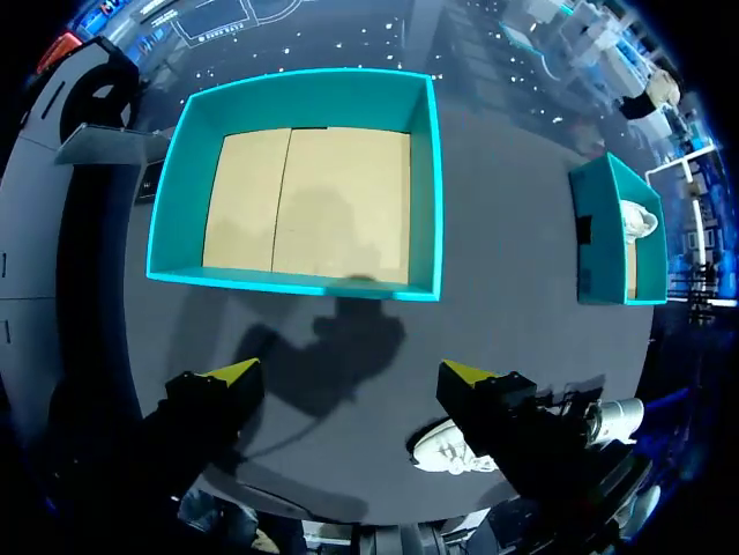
which is deeper the shoe @ (443, 453) or the box @ (290, 283)
The shoe is the more distant one.

Please tell me the depth of the surface at (379, 148) as seen from the camera.
Somewhere near 37.2cm.

How far away from the viewer does the surface at (468, 385) sit?
Approximately 7.7cm.

Tell me how far into the scene the surface at (375, 310) sits, measured from the camera.
37.7cm from the camera.

Given 30cm, is the surface at (310, 415) nearer the camera than that? (Y/N)
N

From the camera, how far is the surface at (492, 288)?
37.6cm or so.

For this image, is the surface at (229, 242) less than 60cm away from the camera? (Y/N)
Y

Compute the depth of the surface at (263, 228) in camera coordinates.
Maybe 37.3cm.

